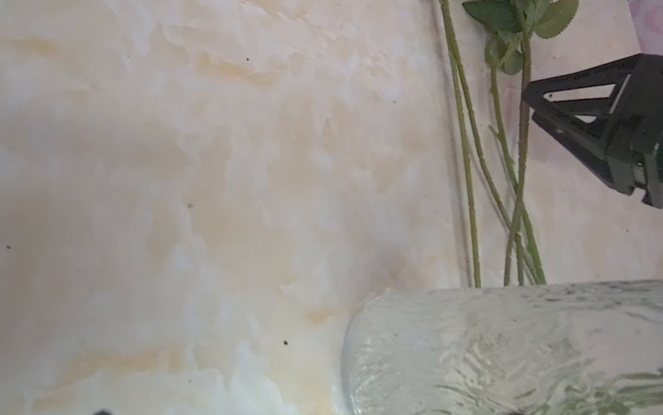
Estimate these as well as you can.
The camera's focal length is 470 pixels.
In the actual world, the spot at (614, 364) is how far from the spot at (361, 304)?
13.5 cm
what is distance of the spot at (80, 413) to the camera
18.0 cm
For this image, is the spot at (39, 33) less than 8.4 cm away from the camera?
no
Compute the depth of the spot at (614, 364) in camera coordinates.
16.6 cm
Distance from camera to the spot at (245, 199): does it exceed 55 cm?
no
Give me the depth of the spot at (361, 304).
27.7 cm
